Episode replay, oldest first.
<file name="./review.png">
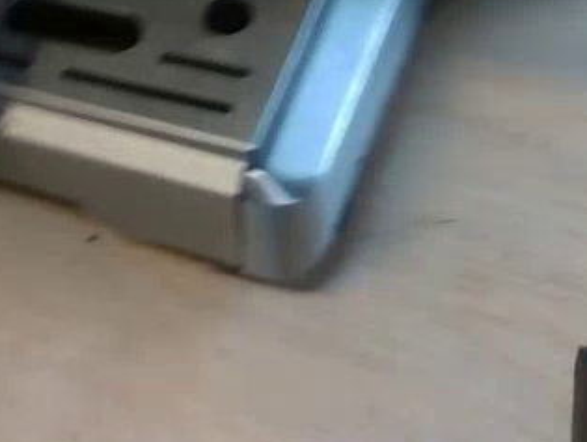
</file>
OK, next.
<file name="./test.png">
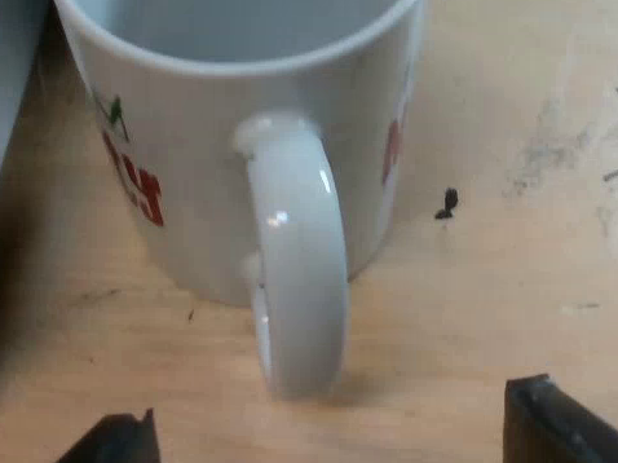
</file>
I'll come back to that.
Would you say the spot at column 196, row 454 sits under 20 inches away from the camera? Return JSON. {"estimate": true}
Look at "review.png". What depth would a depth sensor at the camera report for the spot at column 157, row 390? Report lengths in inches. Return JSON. {"estimate_in": 15.7}
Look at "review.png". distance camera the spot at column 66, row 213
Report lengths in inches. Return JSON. {"estimate_in": 17.3}
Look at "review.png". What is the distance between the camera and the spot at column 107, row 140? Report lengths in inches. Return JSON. {"estimate_in": 15.3}
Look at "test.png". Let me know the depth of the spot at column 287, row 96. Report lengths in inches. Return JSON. {"estimate_in": 6.1}
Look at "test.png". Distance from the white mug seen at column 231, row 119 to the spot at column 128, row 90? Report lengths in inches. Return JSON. {"estimate_in": 0.9}
